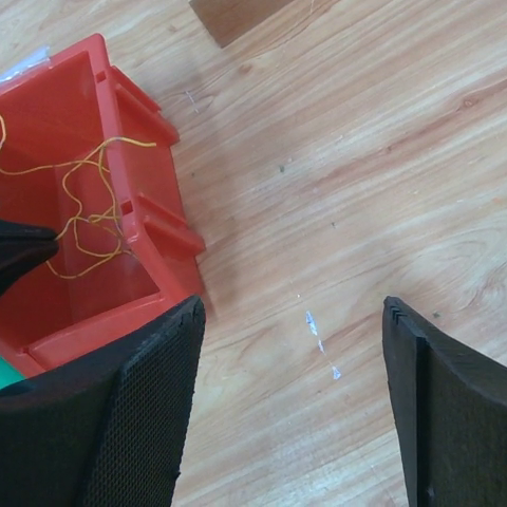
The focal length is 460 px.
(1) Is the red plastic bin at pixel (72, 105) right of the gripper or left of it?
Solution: left
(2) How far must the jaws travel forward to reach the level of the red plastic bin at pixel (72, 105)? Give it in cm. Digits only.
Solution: 19.0
